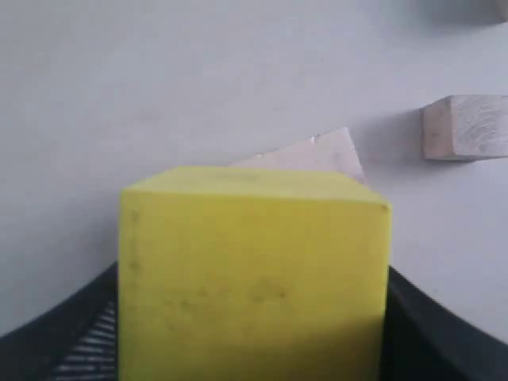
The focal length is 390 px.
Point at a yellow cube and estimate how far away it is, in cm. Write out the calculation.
Pixel: (255, 269)
Edges: (119, 273), (387, 273)
Span in the image = 387 - 119 = 268 px
True span ≈ 5.5 cm
Distance = focal length · true span / span in the image = 390 · 5.5 / 268 = 8.0 cm
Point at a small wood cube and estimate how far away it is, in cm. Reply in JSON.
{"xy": [464, 126], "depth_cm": 24.5}
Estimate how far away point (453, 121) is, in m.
0.25
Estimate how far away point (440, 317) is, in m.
0.08
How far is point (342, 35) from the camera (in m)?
0.29
